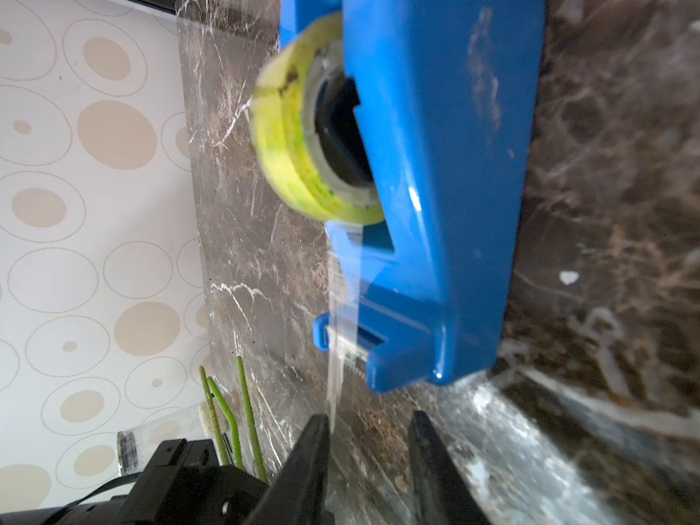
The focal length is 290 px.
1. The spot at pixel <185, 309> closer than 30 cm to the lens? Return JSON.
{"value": false}
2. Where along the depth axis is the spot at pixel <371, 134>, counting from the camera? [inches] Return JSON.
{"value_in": 2.6}
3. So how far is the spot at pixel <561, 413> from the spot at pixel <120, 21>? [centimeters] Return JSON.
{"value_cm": 74.3}
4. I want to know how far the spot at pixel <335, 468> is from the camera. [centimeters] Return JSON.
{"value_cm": 20.5}
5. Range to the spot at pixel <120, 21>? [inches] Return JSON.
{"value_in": 20.1}
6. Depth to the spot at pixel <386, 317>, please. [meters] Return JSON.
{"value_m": 0.089}
